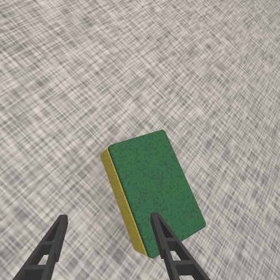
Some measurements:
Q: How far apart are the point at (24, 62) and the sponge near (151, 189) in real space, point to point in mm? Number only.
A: 207
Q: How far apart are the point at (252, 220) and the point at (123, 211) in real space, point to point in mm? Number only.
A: 193
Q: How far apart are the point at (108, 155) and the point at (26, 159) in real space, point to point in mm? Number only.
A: 84
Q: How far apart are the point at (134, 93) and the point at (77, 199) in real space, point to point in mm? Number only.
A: 158
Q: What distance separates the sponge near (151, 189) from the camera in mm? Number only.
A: 198
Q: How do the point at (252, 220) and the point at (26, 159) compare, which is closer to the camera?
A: point at (26, 159)
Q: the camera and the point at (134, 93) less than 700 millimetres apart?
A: Yep
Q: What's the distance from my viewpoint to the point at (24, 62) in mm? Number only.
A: 219
